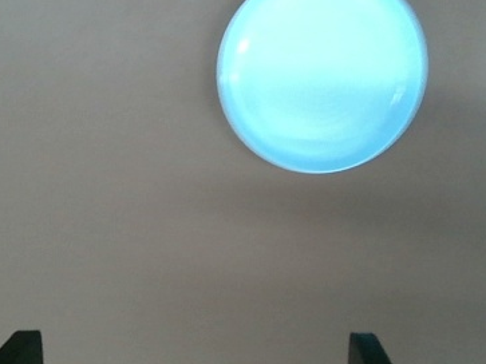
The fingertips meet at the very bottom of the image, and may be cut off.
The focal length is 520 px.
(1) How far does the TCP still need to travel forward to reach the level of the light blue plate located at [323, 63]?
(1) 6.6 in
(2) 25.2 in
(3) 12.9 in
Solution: (3) 12.9 in
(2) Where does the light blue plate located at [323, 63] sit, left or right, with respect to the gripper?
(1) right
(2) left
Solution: (1) right
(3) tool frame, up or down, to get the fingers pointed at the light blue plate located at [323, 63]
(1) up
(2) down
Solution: (1) up
